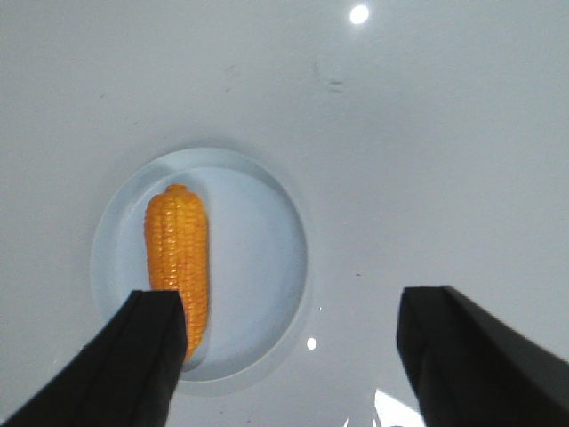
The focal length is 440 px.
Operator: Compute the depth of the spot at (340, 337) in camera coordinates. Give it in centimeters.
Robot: It's about 34.6 centimeters away.
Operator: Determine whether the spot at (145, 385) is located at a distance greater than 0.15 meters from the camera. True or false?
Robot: false
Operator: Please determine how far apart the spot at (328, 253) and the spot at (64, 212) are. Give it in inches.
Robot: Straight line: 9.5 inches.
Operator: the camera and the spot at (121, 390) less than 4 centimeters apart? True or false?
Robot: false
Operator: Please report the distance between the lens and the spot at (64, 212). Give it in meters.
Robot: 0.398 meters from the camera.
